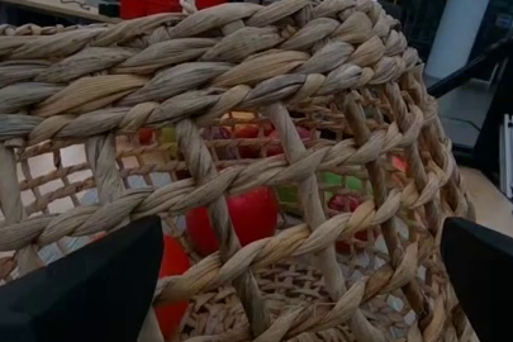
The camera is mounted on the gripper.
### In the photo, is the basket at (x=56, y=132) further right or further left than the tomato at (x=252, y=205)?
Left.

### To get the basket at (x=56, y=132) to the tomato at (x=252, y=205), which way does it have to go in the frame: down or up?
Down.

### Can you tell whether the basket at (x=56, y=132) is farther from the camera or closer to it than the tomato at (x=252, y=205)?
Closer.

